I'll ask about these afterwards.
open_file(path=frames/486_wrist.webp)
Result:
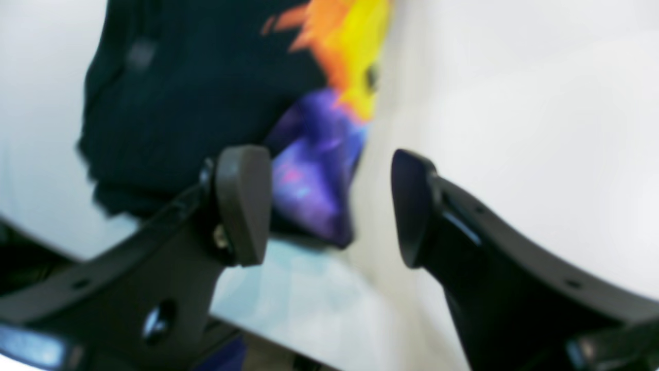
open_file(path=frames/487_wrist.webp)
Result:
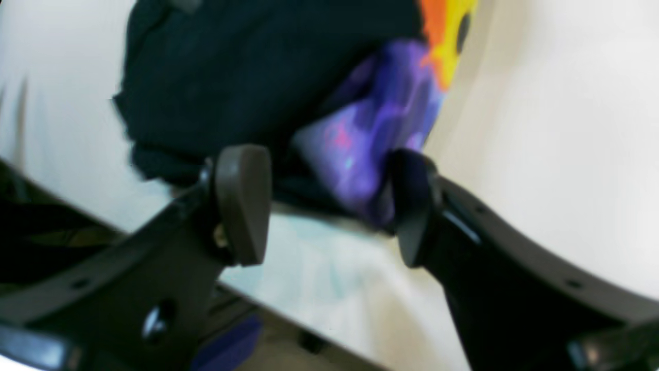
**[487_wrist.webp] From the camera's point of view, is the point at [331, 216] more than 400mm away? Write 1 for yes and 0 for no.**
0

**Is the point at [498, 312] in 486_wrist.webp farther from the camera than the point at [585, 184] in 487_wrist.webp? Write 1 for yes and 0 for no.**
0

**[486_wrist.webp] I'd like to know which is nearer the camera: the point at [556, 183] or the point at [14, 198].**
the point at [556, 183]

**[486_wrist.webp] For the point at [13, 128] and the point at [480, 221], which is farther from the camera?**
the point at [13, 128]

